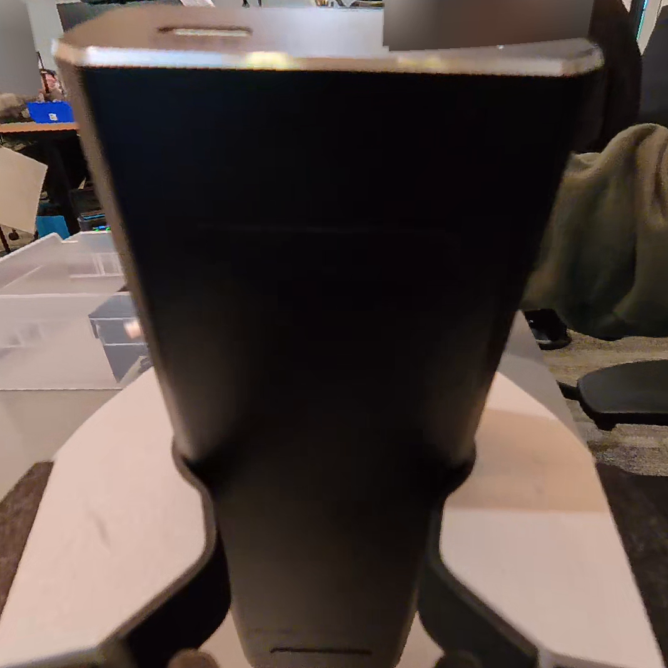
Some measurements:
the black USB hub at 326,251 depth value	59 millimeters.
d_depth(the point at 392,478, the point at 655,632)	23 millimeters.
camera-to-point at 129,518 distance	74 millimeters.
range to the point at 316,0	3424 millimeters.
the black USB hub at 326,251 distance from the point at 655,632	62 millimeters.
